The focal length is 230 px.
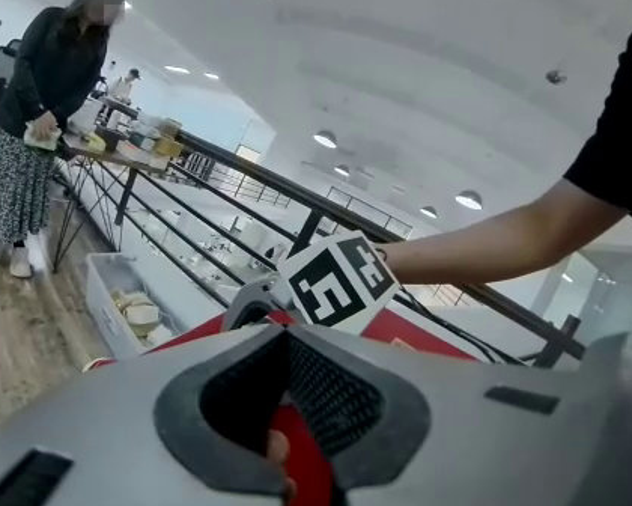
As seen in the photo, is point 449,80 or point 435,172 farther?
point 435,172

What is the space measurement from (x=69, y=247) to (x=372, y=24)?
4.326 m

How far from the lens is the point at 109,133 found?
0.865 metres

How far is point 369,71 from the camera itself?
10.927 ft

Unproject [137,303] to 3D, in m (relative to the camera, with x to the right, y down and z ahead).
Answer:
(-0.992, 0.331, 1.072)

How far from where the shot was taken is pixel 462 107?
10.354ft

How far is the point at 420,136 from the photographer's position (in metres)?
4.630

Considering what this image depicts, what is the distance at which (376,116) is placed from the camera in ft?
15.243

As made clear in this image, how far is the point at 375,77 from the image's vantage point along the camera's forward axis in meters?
3.421

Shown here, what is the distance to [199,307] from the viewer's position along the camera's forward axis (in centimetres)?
135.7

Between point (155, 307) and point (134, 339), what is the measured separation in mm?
457

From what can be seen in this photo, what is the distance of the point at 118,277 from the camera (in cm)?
106.1

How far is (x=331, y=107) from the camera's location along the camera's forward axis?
16.292 feet

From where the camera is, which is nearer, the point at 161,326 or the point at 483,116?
the point at 161,326

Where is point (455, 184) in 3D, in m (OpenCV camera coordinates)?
(4.037, -1.799, 5.944)

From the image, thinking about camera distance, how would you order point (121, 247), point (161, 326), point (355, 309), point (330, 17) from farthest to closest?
point (330, 17) → point (121, 247) → point (161, 326) → point (355, 309)

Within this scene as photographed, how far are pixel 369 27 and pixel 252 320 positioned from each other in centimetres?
398.7

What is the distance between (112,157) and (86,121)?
38.6 cm

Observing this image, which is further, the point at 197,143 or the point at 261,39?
the point at 261,39

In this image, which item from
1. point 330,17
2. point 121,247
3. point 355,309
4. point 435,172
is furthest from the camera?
point 435,172

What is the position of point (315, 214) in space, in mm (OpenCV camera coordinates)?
(-1, -181, 1074)

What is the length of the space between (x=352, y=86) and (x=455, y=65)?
216.5 cm

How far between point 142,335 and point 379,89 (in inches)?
197.92
